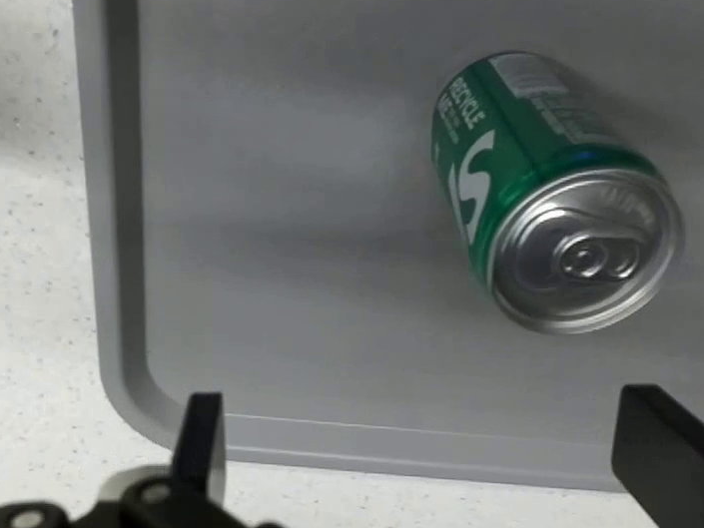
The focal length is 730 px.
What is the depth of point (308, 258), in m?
0.330
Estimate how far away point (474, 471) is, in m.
0.396
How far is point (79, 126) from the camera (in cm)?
29.7
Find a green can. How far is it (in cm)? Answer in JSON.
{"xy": [567, 213], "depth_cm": 19.9}
